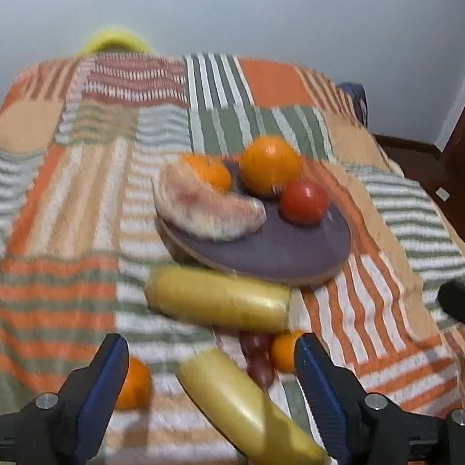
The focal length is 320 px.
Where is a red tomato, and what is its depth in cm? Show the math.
Position in the image: (303, 202)
Edges: (280, 194), (327, 212)
Size in the image = √((327 - 280)² + (212 - 194)²) = 50 px
Real size ≈ 5.0 cm
Depth = focal length × real size / size in the image = 320 × 5.0 / 50 = 32.0 cm
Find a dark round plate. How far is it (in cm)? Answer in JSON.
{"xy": [284, 251], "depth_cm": 28.5}
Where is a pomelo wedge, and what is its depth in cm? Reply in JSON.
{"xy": [209, 207], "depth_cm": 26.4}
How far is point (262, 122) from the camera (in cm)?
44.5
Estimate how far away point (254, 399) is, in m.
0.175
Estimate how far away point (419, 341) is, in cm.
24.4
